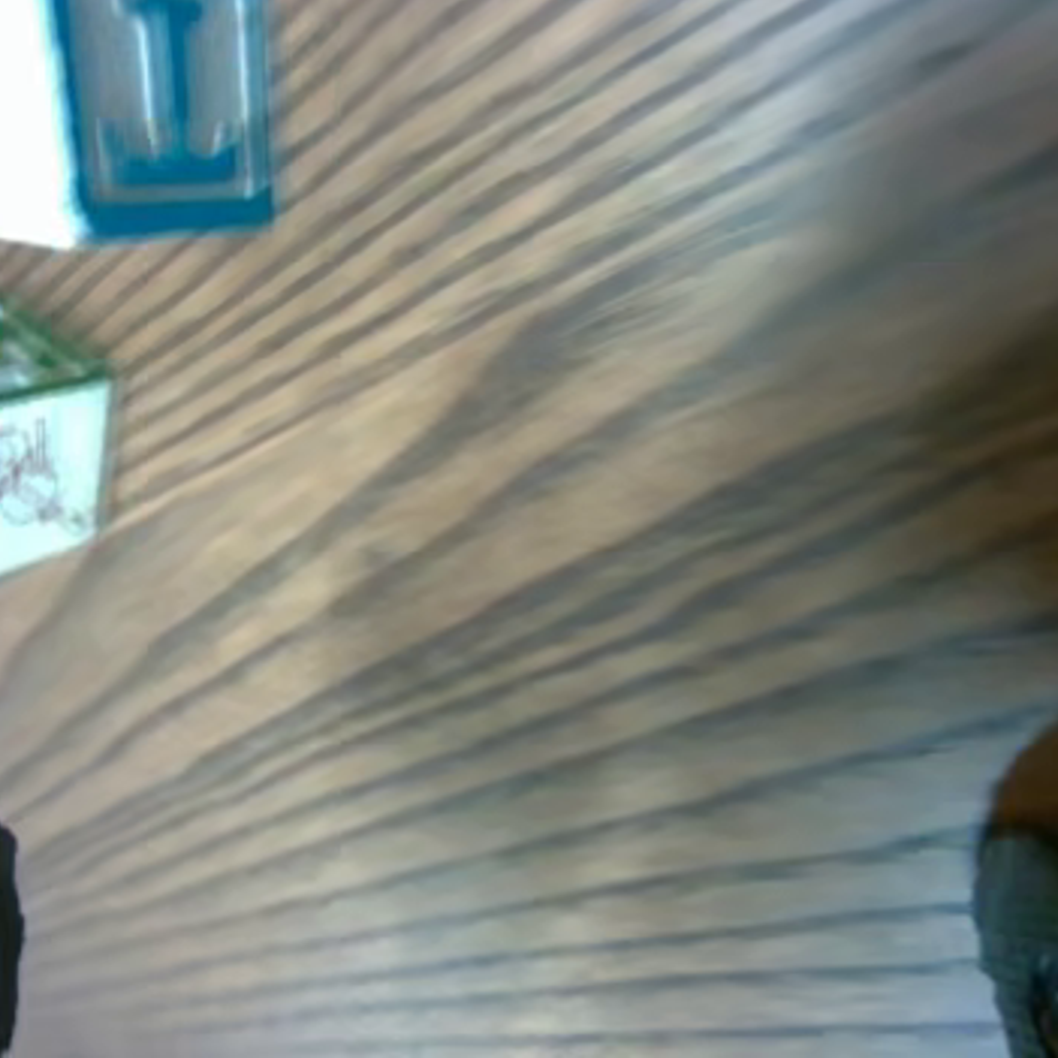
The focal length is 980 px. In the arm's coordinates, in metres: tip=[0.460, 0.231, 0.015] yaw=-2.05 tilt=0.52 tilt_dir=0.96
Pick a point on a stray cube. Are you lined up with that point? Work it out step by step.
Stray cube: pixel (85, 94)
Going straight down, the gripper lands at: (633, 736)
Gap right in the picture ≈ -0.051 m
Gap up in the picture ≈ 0.070 m
Picture right, in the arm's axes = (cos(yaw), sin(yaw)) = (cos(-2.05), sin(-2.05)) = (-0.461, -0.887)
Picture up, in the arm's axes = (-sin(yaw), cos(yaw)) = (0.887, -0.461)
Move = gap right × picture right + gap up × picture up = -0.051 × (-0.461, -0.887) + 0.070 × (0.887, -0.461) = (0.086, 0.013) m
Target = tip + move = (0.460, 0.231) + (0.086, 0.013) = (0.546, 0.244) m
Distance to move = √(0.086² + 0.013²) = 0.087 m
Lined up (within 0.02 m)? 0.087 ≥ 0.02, so no
